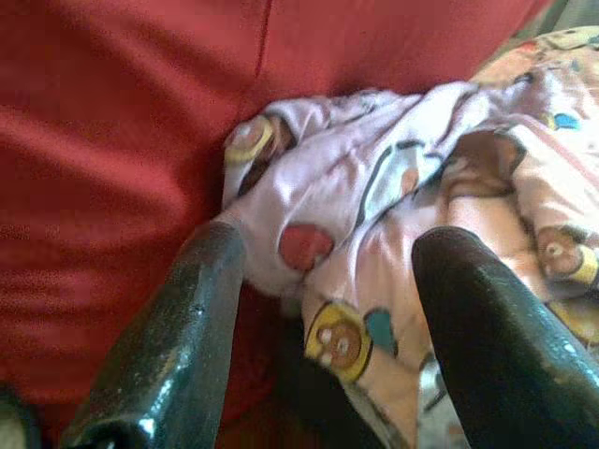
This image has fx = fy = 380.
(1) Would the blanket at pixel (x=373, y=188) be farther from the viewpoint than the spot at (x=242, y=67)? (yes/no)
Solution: yes
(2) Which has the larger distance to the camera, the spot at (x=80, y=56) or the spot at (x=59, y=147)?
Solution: the spot at (x=59, y=147)
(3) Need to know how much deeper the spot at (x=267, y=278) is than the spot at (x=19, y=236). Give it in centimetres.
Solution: 13.5 cm
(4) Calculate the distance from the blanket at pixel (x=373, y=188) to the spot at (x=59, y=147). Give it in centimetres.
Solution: 28.5 cm
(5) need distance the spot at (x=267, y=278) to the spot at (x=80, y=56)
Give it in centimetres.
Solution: 27.1 cm
